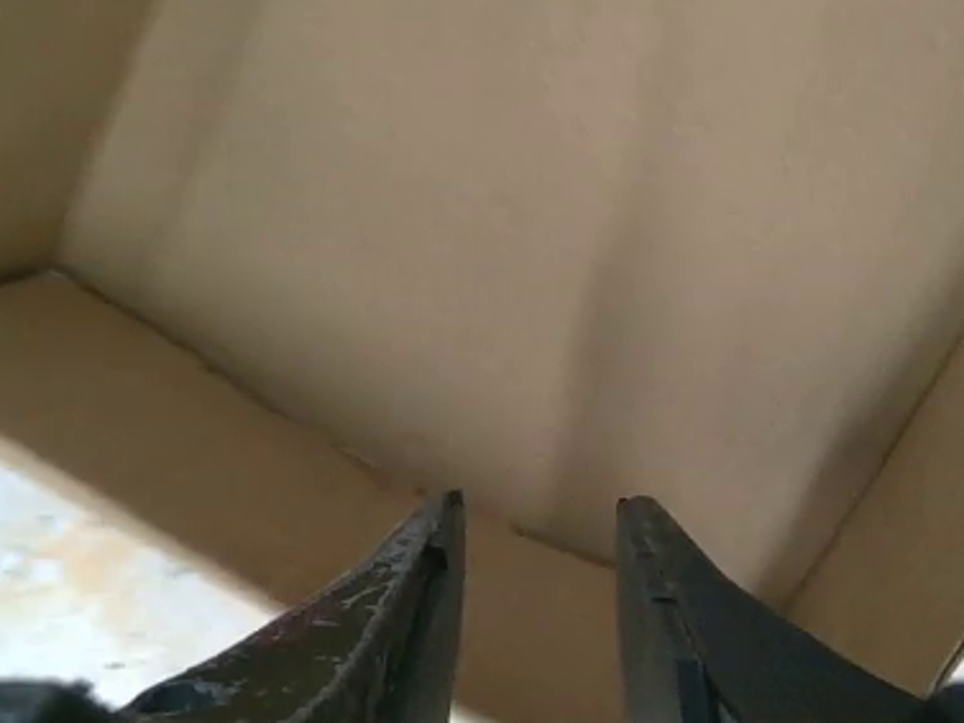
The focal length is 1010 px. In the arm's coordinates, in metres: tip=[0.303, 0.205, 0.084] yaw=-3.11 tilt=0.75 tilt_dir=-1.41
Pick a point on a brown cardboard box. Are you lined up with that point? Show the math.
Brown cardboard box: pixel (778, 154)
Going straight down, the gripper lands at: (570, 447)
Error right in the image ≈ 0.041 m
Error up in the image ≈ 0.061 m
Image right, in the arm's axes = (cos(yaw), sin(yaw)) = (cos(-3.11), sin(-3.11)) = (-1.000, -0.032)
Image up, in the arm's axes = (-sin(yaw), cos(yaw)) = (0.032, -1.000)
Move = error right · image right + error up · image up = 0.041 · (-1.000, -0.032) + 0.061 · (0.032, -1.000) = (-0.039, -0.062) m
New position = tip + move = (0.303, 0.205) + (-0.039, -0.062) = (0.264, 0.143) m
Length of the move = √((-0.039)² + (-0.062)²) = 0.073 m
Lined up (within 0.02 m)? 0.073 ≥ 0.02, so no
